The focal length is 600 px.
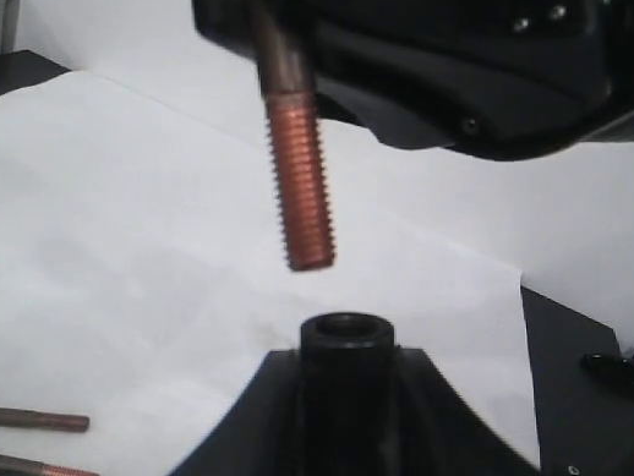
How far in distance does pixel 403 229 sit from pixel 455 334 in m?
0.177

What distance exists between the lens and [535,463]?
472 mm

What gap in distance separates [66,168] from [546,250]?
52.0cm

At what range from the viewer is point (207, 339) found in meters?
0.455

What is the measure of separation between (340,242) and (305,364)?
53.1cm

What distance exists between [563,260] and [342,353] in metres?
0.649

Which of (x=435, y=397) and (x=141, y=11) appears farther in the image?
(x=141, y=11)

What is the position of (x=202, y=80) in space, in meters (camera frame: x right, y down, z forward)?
(-0.137, -0.190, 0.721)

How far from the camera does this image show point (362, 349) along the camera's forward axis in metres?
0.105

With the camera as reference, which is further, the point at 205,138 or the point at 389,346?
the point at 205,138

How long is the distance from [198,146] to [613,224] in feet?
1.554

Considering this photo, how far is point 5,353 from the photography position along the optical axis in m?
0.382

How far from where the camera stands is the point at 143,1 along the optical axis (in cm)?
69.9

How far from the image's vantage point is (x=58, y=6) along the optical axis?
0.734 meters

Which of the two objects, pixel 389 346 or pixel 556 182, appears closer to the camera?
pixel 389 346

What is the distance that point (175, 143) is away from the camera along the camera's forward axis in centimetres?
68.4

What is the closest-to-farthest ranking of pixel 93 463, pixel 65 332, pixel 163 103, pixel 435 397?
1. pixel 435 397
2. pixel 93 463
3. pixel 65 332
4. pixel 163 103

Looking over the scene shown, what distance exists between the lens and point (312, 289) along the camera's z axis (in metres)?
0.553

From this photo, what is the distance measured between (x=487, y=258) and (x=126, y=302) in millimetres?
437

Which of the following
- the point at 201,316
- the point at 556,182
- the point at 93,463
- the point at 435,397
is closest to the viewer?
the point at 435,397

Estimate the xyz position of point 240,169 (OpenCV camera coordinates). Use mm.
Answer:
(-88, -79, 691)

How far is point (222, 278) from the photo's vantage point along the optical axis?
51.9cm

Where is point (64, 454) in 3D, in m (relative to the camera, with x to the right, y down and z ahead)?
(-0.141, 0.121, 0.343)
